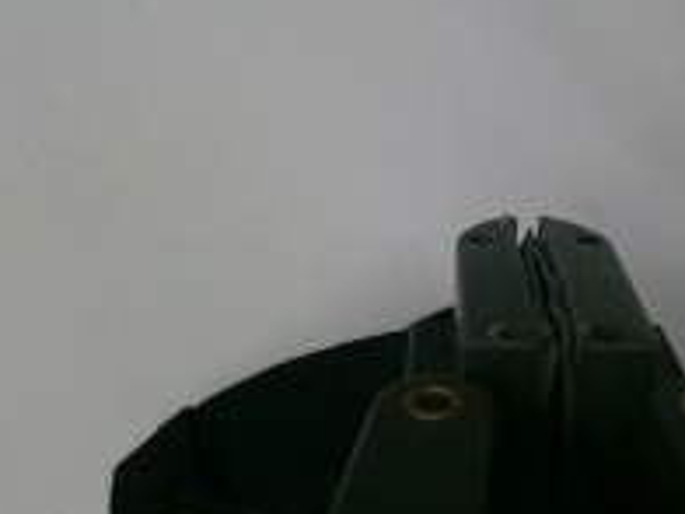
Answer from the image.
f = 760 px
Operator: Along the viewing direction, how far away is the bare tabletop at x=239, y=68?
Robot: 19.0 cm
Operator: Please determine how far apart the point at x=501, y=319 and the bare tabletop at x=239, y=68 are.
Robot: 12.6 cm
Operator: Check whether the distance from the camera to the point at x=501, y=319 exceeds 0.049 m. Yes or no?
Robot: yes
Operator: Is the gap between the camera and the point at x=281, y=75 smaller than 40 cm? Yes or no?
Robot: yes
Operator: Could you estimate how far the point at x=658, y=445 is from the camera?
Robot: 7.0 cm
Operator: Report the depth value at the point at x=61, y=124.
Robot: 19.8 cm
